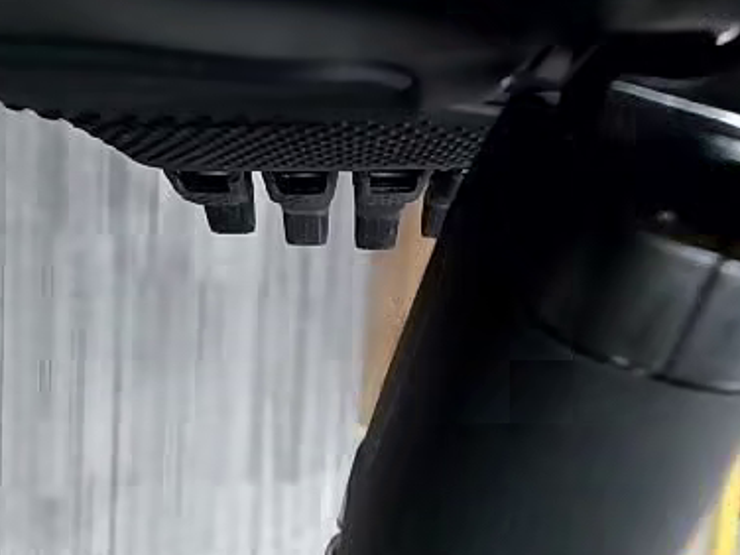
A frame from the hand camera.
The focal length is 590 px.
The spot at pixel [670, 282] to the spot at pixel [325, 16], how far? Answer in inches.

Roughly 1.5 inches in a straight line.

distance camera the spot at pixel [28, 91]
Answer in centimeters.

I'd estimate 6.3 centimeters.

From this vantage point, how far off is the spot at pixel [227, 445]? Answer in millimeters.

The camera is 1043 millimeters from the spot at pixel [227, 445].

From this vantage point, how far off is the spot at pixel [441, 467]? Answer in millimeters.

70 millimeters or so.

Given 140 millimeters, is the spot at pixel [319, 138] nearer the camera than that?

Yes.

